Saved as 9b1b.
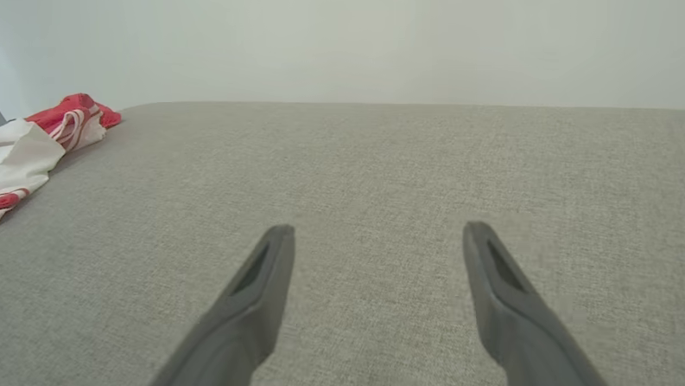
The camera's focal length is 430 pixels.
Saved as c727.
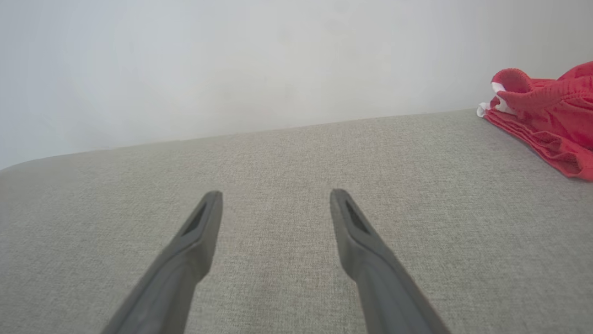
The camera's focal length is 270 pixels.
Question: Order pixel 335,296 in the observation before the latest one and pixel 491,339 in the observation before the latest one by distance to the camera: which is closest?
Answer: pixel 491,339 in the observation before the latest one

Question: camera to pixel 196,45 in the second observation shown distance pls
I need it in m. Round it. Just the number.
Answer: 0.47

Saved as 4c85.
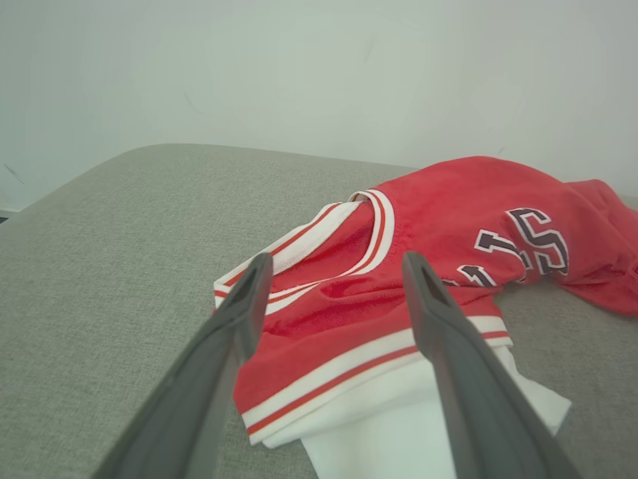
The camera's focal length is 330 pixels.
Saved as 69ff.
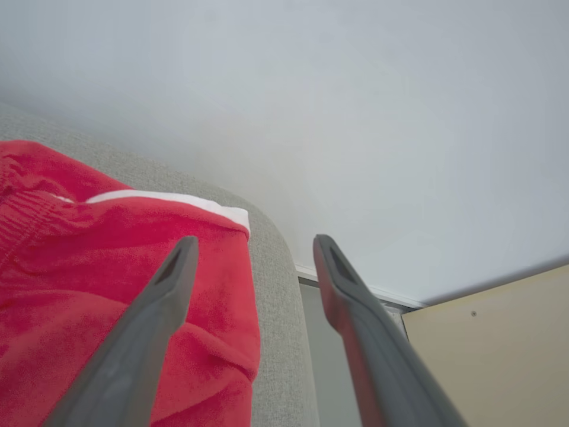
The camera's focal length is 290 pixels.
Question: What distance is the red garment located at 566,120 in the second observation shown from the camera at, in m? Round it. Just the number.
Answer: 0.20

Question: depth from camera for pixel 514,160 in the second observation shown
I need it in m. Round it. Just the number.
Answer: 0.22

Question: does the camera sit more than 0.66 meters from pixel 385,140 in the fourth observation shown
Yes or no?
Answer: no

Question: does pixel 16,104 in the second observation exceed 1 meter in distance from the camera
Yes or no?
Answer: no

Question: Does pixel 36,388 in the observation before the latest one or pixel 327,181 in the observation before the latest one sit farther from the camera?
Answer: pixel 327,181 in the observation before the latest one

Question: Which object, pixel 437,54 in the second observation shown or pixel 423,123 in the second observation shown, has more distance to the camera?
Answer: pixel 437,54 in the second observation shown

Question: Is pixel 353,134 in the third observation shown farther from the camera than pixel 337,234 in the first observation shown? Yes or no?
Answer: yes

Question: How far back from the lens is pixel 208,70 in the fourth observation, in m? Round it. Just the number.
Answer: 0.30

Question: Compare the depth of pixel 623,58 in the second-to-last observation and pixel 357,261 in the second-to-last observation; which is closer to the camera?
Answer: pixel 357,261 in the second-to-last observation

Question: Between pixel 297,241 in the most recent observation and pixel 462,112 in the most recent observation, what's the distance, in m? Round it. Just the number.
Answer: 0.37

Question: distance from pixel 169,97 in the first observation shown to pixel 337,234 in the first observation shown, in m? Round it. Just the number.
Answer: 0.68

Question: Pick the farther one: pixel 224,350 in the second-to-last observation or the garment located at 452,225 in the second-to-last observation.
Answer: garment located at 452,225 in the second-to-last observation

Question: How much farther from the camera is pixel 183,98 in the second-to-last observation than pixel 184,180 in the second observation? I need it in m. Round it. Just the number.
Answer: 0.33

